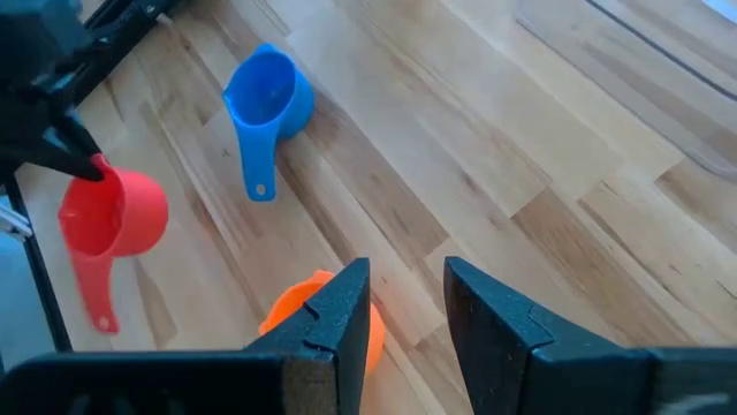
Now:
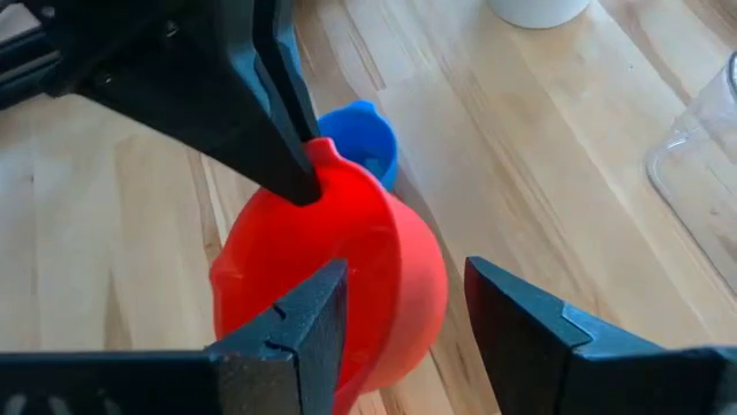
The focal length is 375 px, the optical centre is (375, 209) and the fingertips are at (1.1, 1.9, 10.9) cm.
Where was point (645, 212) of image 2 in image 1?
[520, 51]
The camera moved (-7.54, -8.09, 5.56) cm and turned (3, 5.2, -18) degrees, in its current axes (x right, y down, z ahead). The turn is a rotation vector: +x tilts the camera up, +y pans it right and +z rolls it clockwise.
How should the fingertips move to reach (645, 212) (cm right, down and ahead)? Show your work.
In image 1: (520, 51)
Lens distortion: small
With the camera's turn undone = (520, 51) rotated by (-3, -5.2, 18) degrees = (517, 123)
Parallax in x = 517 - 645 = -128 px
Pixels from centre = 517 - 375 = 142 px
Depth = (focal length · move right - pixels from centre · move ahead) / parallax = (375 · (-7.54) - 142 · 5.56) / (-128) = (-2827.5 - 789.52) / (-128) = -3617.02 / (-128) = 28.3 cm
Right of the camera ≈ 20.6 cm
Down from the camera ≈ 0.3 cm
Offset = (right, down, depth) - fingertips = (20.6, 0.3, 28.3) - (1.1, 1.9, 10.9) = (19.5, -1.6, 17.4) cm
Between the fingers? no
